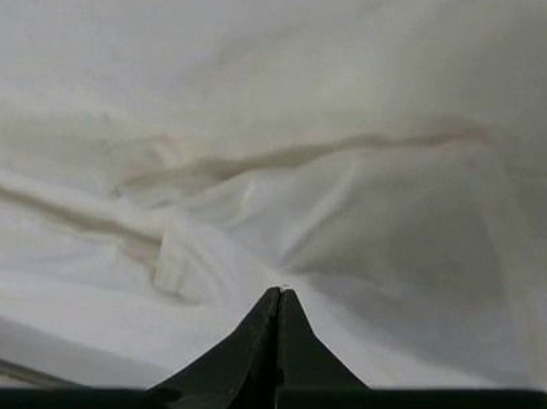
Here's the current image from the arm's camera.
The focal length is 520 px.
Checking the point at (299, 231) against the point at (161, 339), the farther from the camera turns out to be the point at (161, 339).
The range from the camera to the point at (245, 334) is 10.6 cm.
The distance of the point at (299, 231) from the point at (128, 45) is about 6.6 cm.
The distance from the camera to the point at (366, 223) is 13.4 cm.
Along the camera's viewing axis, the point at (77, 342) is 28.2 cm out.
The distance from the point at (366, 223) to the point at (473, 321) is 4.7 cm.
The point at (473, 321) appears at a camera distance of 14.7 cm.
